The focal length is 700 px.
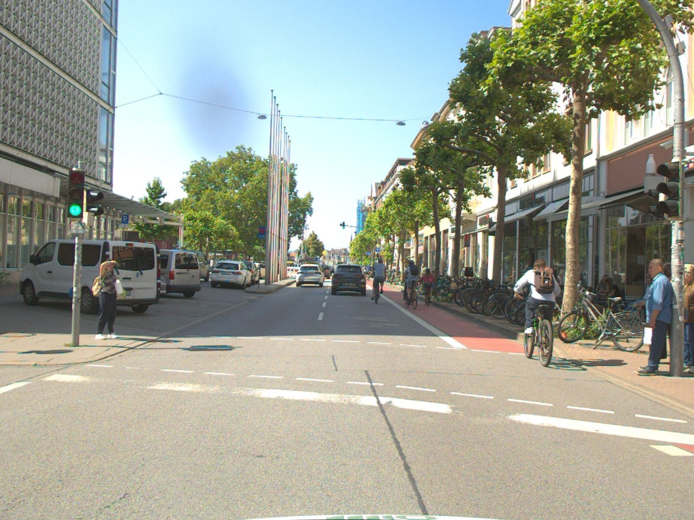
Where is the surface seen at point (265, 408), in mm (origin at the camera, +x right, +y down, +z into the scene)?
(-848, 1465, 7252)

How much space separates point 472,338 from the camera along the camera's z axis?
1556cm

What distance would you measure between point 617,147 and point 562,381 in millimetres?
18686

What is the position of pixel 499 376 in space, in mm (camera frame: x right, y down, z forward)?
(2178, 1589, 10008)

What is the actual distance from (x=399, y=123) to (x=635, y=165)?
16679 mm

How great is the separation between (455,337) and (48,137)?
894 inches

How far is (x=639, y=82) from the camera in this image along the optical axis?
1370cm

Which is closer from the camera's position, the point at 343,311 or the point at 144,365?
the point at 144,365

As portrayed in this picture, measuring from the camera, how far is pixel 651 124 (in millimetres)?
23885

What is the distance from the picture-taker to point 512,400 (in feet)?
27.0

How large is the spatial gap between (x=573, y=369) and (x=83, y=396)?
7319mm

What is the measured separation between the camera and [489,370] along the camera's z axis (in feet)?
34.8

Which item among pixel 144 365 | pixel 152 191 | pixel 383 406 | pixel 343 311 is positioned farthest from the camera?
pixel 152 191

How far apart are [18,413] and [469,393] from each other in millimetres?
5049

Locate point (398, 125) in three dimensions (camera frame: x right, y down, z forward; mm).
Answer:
(2888, -7099, 38862)

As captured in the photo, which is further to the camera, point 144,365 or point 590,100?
point 590,100

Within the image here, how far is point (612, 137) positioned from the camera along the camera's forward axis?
1040 inches

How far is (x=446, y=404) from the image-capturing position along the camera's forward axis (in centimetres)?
773

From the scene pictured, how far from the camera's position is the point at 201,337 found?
14.9 metres

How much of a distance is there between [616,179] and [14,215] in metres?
24.9

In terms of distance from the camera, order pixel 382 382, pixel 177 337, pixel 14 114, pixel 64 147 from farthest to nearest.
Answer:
pixel 64 147, pixel 14 114, pixel 177 337, pixel 382 382

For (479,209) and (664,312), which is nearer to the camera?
(664,312)

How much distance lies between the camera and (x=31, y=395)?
808cm
